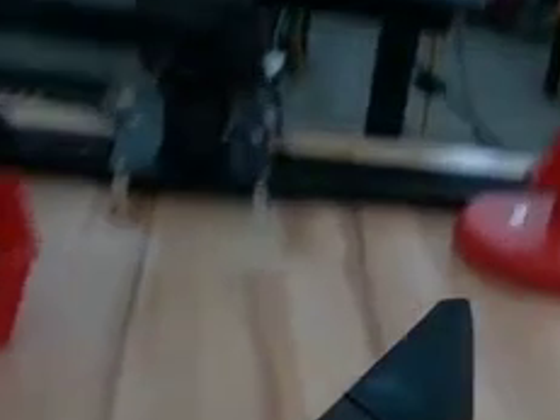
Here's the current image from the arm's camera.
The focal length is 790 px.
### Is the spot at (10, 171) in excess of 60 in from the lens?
nope

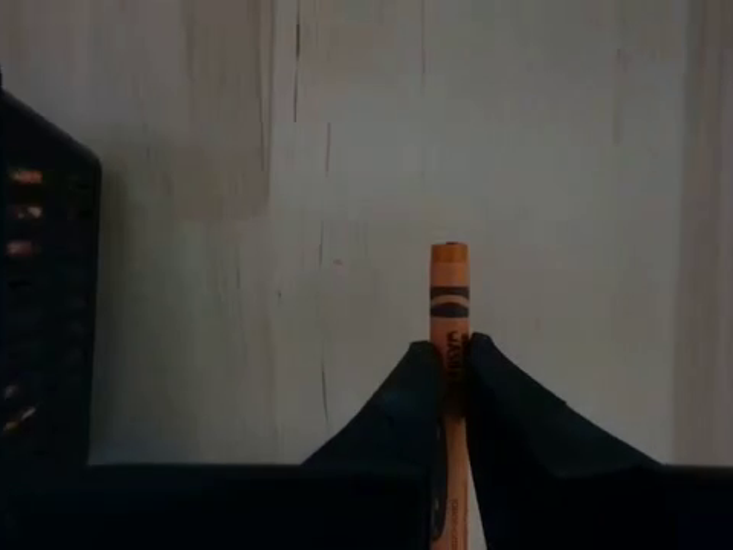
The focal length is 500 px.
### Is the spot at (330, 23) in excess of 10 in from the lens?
nope

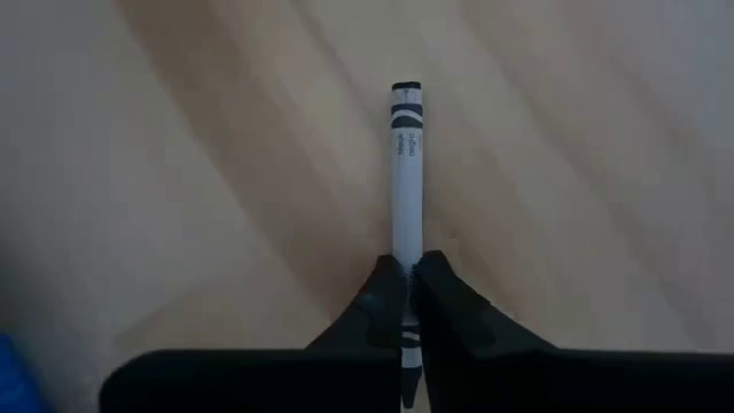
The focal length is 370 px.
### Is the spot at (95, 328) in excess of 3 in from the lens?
yep

